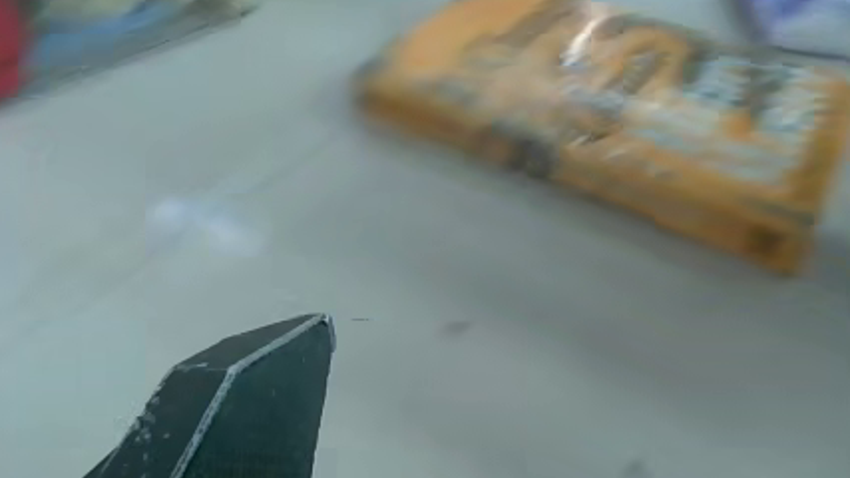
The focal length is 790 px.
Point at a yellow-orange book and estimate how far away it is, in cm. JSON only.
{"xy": [719, 144], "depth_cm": 34.7}
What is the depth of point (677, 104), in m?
0.37
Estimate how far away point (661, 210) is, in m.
0.33
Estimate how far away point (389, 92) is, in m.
0.36
